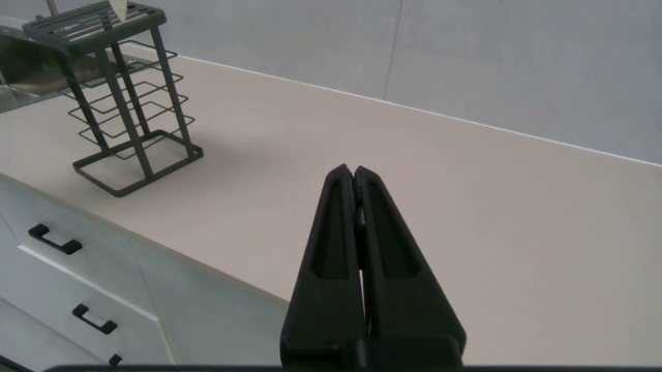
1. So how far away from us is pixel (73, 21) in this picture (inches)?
14.3 inches
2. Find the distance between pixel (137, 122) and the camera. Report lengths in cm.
54.2 centimetres
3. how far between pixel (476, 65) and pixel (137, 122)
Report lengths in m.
0.616 metres
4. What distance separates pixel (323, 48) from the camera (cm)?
75.7 centimetres
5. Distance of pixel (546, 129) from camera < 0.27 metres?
no
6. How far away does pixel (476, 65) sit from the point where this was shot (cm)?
64.6 centimetres
